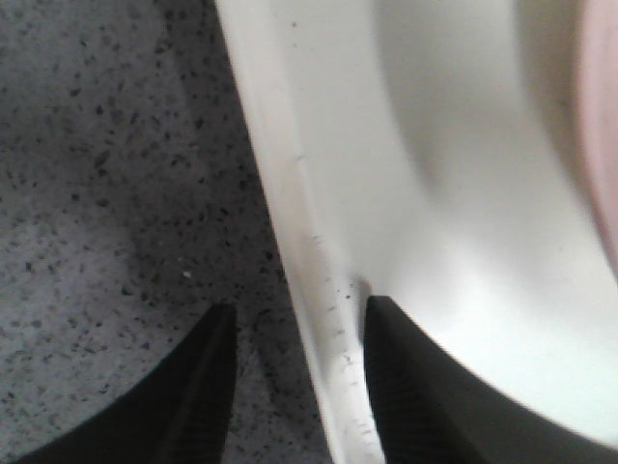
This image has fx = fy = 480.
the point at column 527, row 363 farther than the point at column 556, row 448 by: 6.6 cm
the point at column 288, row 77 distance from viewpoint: 11.4 cm
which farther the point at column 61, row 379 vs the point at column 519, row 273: The point at column 61, row 379
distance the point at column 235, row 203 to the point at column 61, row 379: 7.7 cm
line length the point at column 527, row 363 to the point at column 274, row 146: 8.9 cm
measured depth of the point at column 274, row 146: 11.9 cm
